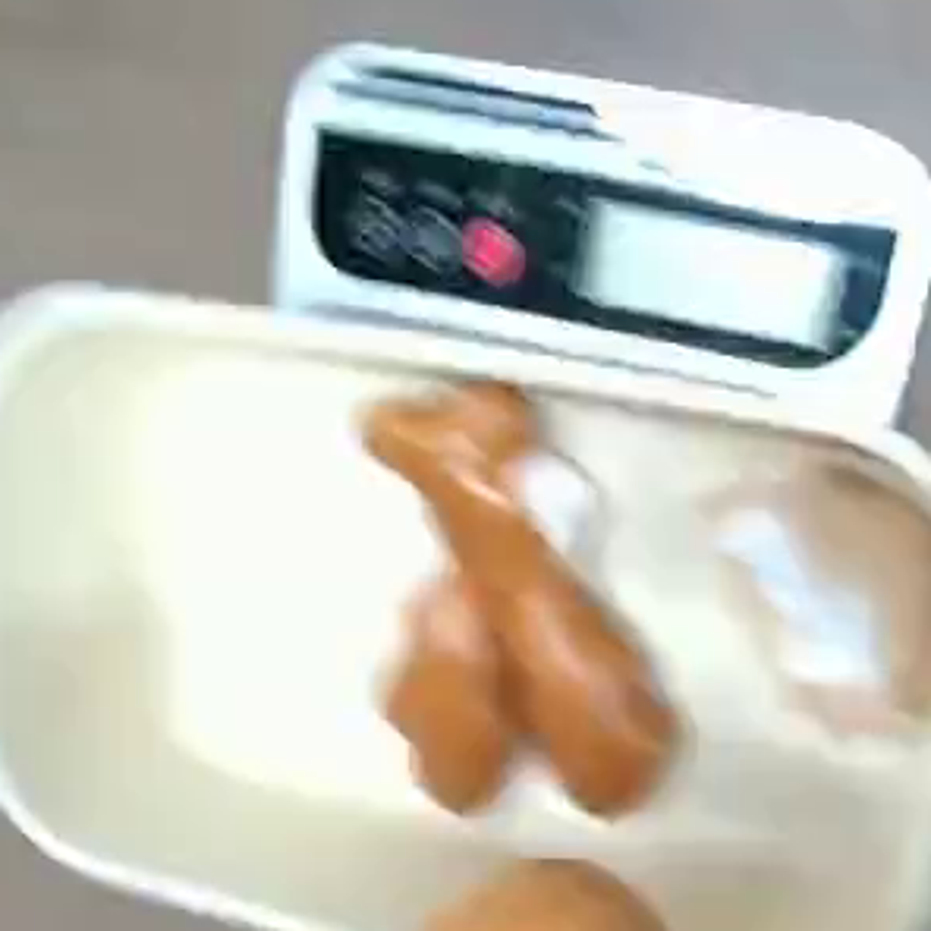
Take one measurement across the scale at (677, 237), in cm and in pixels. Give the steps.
Physical size ~ 15.1 cm
Edge pixels: (285, 158), (930, 289)
Apparent size = sqrt((930 - 285)**2 + (289 - 158)**2) = 658 px
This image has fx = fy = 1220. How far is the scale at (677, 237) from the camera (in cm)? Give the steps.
Distance = focal length * physical size / apparent size = 1220 * 15.1 / 658 = 28.0 cm
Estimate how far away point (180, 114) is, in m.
0.304
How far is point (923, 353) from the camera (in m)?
0.274
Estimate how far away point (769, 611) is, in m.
0.249
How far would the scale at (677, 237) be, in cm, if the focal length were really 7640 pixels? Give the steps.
Distance = focal length * physical size / apparent size = 7640 * 15.1 / 658 = 175.3 cm
